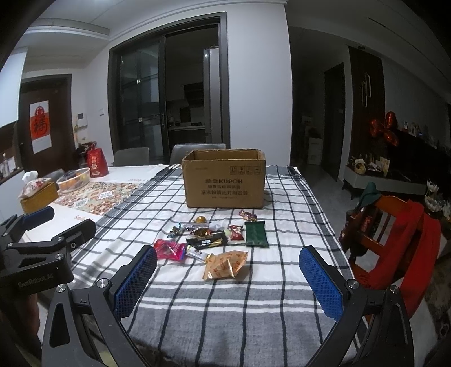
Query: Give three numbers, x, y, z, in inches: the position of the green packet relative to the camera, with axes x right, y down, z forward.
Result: (2.6, 3.7, 15.4)
